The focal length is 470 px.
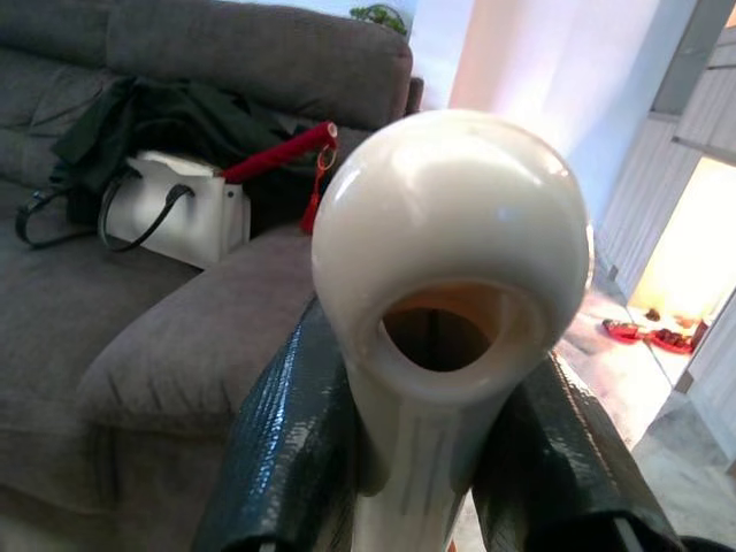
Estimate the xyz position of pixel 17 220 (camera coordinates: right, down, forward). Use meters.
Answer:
(-0.608, -0.093, 0.797)

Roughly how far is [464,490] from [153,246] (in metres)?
0.952

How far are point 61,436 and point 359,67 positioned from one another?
2.720 ft

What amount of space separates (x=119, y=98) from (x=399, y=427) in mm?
994

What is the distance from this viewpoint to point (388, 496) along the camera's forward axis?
76 millimetres

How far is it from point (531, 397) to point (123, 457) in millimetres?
700

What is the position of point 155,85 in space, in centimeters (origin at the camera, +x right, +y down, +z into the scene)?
(-40.5, -35.2, 86.7)

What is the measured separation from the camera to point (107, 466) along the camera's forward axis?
62.5cm

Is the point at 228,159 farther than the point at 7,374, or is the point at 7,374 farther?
the point at 228,159

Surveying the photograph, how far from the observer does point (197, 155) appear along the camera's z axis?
2.934ft

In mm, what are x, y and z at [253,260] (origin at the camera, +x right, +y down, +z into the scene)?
(-193, -23, 756)

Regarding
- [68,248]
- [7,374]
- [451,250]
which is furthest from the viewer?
[68,248]

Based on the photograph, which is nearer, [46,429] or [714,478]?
[46,429]

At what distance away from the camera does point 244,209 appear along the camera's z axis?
0.914 metres

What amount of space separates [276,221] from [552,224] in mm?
914

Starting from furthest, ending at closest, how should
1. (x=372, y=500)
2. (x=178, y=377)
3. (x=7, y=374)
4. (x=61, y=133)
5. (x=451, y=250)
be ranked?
(x=61, y=133) → (x=7, y=374) → (x=178, y=377) → (x=372, y=500) → (x=451, y=250)

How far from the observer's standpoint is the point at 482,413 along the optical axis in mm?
61

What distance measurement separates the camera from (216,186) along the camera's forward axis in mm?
848

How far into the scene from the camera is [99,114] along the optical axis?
860 millimetres

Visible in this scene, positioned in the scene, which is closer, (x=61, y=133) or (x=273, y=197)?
(x=273, y=197)

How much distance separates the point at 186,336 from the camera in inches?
21.41

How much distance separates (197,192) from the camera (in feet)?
2.809

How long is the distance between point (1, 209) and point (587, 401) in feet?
4.010
